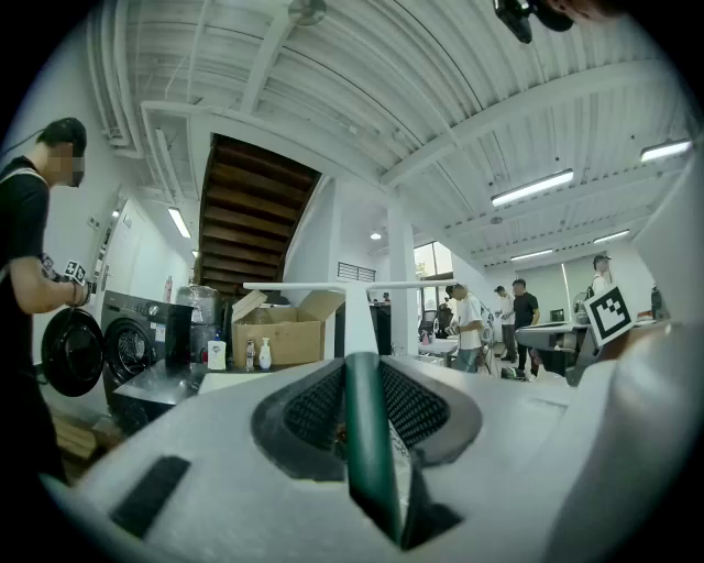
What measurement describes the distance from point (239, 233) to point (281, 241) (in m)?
0.610

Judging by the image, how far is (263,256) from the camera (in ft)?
7.762

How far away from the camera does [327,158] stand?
1427mm

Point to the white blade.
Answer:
(350, 287)

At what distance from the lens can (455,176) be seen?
70.43 inches

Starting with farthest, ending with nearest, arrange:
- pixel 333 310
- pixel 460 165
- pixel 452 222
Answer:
pixel 452 222
pixel 460 165
pixel 333 310

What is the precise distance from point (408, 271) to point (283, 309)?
1.400 m

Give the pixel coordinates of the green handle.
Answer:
[365,441]

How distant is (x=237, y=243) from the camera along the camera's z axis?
2.077 m

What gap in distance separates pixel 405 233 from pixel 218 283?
2986 mm

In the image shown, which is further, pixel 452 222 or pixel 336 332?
pixel 452 222

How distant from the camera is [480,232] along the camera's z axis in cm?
314.8

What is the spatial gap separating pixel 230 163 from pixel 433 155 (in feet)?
7.118

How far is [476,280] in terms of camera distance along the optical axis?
17.421ft

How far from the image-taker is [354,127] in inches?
50.02

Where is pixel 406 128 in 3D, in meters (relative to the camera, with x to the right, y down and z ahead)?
(0.492, -1.497, 1.260)

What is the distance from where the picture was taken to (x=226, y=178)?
54.98 inches

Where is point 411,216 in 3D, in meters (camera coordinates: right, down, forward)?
(0.787, -0.903, 2.206)

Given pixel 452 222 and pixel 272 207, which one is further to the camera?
pixel 452 222
